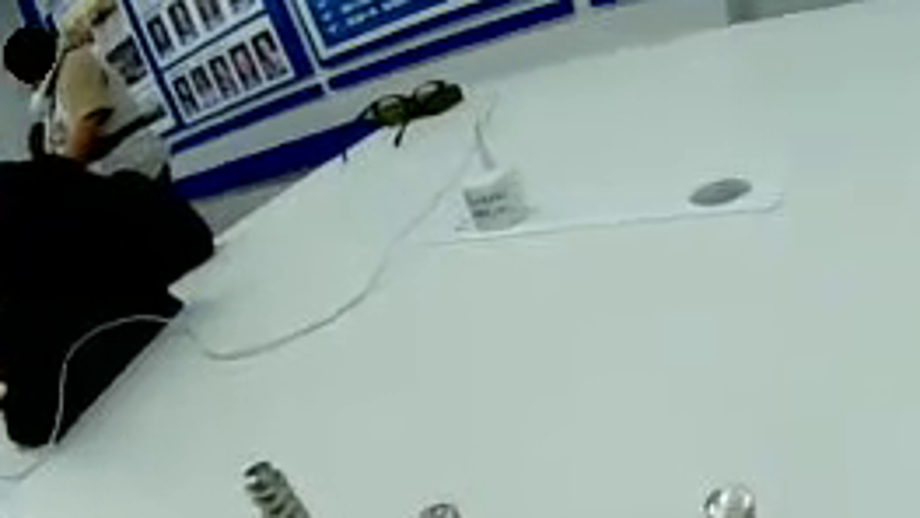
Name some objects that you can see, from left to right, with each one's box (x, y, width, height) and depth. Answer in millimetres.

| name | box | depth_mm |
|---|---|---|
| black sunglasses | [360, 80, 105, 67] | 1145 |
| white power adapter | [462, 126, 66, 105] | 533 |

